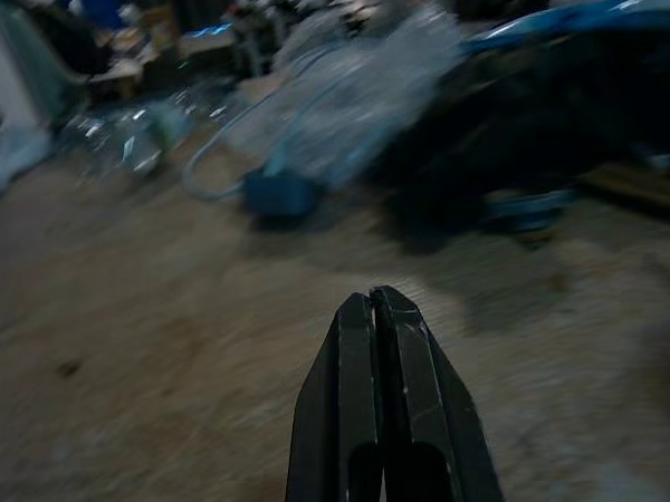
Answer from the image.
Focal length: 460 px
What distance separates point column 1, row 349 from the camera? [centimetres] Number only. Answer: 23.0
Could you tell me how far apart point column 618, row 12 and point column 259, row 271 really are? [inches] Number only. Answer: 10.2
